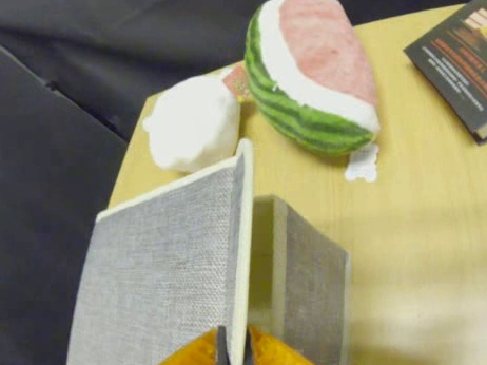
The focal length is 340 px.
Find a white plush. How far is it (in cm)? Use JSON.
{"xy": [193, 125], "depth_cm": 44.6}
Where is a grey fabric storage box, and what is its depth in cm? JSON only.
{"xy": [311, 281], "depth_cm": 23.5}
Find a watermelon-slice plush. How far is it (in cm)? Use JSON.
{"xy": [311, 70], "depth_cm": 34.6}
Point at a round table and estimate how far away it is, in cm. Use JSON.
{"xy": [458, 216], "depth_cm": 29.5}
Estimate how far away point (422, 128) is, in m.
0.370
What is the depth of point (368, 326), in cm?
28.6
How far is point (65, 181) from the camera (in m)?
0.886
